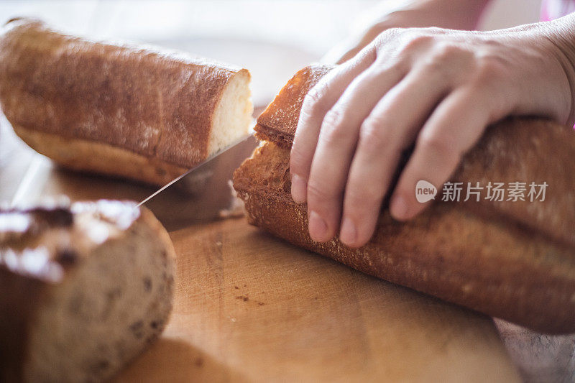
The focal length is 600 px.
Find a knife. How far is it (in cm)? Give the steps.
Position in the image: (200, 187)
Opposite edges: (159, 220), (257, 143)
Apparent span = √((257 − 159)² + (220 − 143)²) = 125 px
Physical span ≈ 7.0 cm
Distance from the camera = focal length × physical span / apparent span = 600 × 7.0 / 125 = 33.6 cm
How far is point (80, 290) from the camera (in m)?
0.227
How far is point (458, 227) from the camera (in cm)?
26.2
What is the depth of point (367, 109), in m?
0.249
